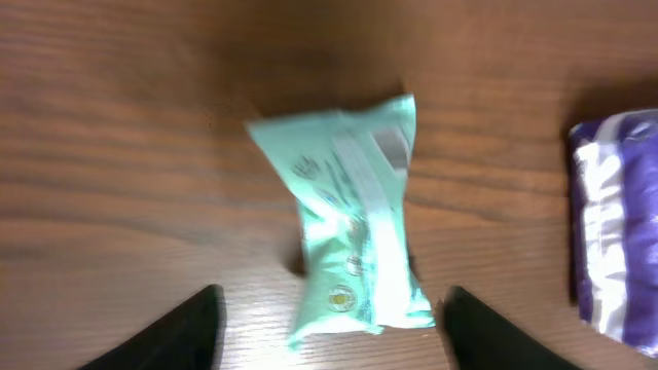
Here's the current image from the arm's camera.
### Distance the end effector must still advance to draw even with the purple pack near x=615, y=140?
10.3 cm

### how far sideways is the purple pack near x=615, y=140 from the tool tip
right 15.6 cm

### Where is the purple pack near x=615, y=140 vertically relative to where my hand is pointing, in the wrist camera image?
up 1.5 cm

